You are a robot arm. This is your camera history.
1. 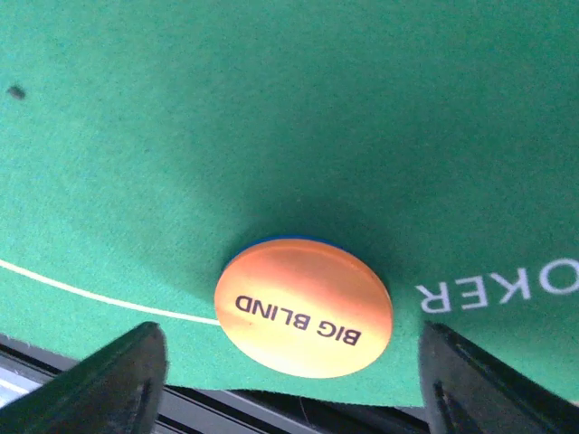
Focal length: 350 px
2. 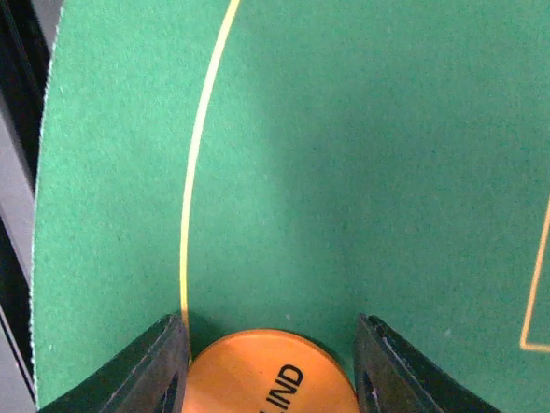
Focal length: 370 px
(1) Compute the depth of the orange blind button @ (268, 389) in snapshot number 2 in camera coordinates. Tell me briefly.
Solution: 9.1 centimeters from the camera.
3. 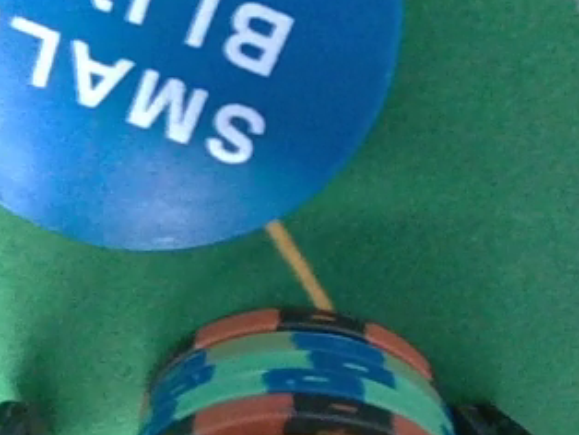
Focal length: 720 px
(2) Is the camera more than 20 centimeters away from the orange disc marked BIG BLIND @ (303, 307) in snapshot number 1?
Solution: No
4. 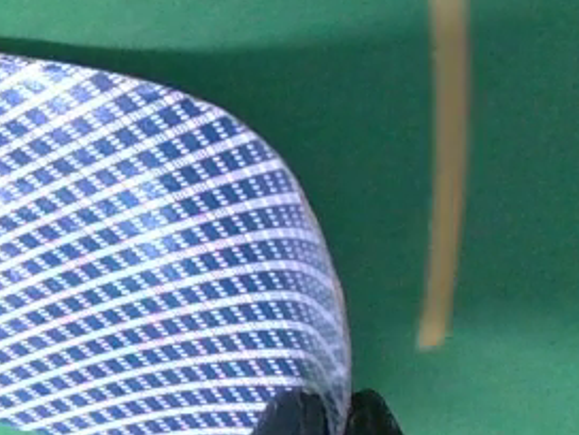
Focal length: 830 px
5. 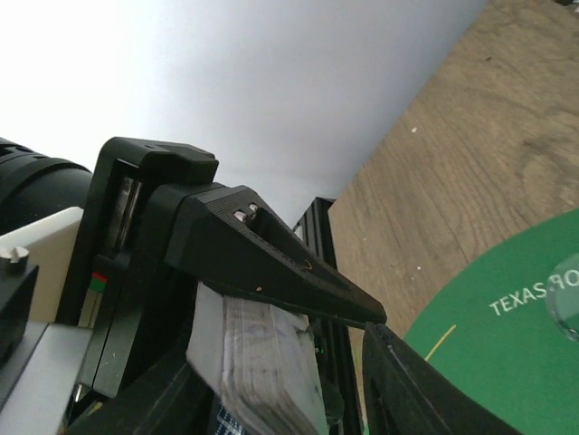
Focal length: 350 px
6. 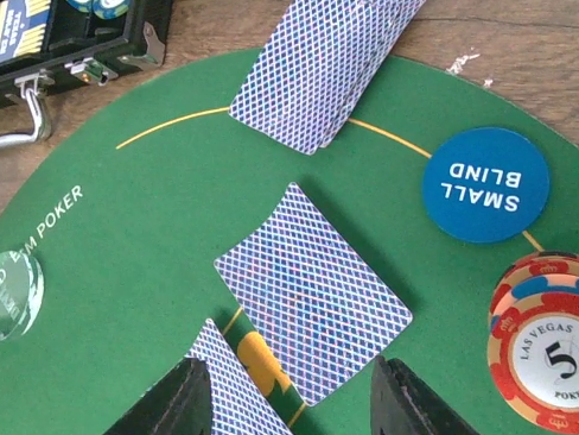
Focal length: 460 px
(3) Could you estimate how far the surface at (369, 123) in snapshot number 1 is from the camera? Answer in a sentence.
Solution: It's 7.3 centimeters away.
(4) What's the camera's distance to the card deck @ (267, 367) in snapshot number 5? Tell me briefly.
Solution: Around 7.6 centimeters.
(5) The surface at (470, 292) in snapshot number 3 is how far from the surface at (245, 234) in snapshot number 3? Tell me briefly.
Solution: About 2.7 centimeters, straight-line.
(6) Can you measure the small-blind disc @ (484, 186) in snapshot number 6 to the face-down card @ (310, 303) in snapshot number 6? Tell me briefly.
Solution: Estimated: 8.9 centimeters.
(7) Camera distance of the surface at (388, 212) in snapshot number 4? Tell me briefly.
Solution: Close to 10.2 centimeters.
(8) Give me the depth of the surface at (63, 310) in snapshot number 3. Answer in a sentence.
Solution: The surface at (63, 310) in snapshot number 3 sits about 8.7 centimeters away.
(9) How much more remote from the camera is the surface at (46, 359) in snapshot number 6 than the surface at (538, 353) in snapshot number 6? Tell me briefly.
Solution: 14.8 centimeters, approximately.
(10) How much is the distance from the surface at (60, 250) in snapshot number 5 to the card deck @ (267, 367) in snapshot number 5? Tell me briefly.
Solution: About 6.7 centimeters, straight-line.
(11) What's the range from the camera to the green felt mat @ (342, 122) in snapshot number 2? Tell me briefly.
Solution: Somewhere near 9.1 centimeters.
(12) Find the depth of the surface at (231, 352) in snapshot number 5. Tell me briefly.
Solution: Estimated at 7.8 centimeters.
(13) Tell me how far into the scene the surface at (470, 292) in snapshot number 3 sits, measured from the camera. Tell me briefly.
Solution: Somewhere near 8.5 centimeters.
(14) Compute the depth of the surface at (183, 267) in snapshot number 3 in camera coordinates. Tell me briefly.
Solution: Around 8.3 centimeters.
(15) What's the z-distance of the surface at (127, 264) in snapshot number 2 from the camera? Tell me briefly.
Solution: Estimated at 8.9 centimeters.
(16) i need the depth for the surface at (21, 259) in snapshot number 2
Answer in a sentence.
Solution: The surface at (21, 259) in snapshot number 2 sits about 8.8 centimeters away.
